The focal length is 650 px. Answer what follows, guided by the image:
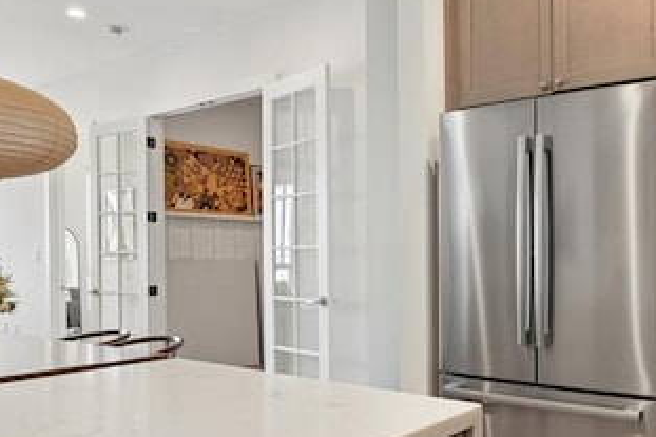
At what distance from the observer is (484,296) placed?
2447 millimetres

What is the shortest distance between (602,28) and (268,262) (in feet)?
8.87

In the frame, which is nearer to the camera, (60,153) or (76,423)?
(76,423)

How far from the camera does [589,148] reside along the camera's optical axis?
2.18 m

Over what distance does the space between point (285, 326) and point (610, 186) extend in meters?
2.60

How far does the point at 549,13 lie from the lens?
8.11 feet

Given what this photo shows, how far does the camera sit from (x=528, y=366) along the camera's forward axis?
91.1 inches

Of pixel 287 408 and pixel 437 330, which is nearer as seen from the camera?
pixel 287 408

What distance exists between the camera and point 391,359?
3792 millimetres

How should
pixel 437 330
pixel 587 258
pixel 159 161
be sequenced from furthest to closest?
pixel 159 161 → pixel 437 330 → pixel 587 258

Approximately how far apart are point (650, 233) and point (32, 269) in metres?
6.33

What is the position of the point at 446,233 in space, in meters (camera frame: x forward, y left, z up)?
(2.58, -0.48, -0.06)

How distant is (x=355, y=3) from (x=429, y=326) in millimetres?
2319

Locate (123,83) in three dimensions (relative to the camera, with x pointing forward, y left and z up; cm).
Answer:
(605, 167, 113)

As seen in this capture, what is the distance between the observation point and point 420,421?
1066 millimetres

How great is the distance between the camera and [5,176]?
3.18 metres

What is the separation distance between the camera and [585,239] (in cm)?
218

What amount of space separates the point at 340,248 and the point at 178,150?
268 cm

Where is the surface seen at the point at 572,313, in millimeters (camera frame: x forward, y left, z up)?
(2198, -876, -340)

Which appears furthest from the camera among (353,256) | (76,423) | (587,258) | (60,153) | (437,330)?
(353,256)

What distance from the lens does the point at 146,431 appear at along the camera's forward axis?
3.62 feet

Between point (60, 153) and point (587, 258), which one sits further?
point (60, 153)

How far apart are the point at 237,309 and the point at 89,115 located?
2.19 m
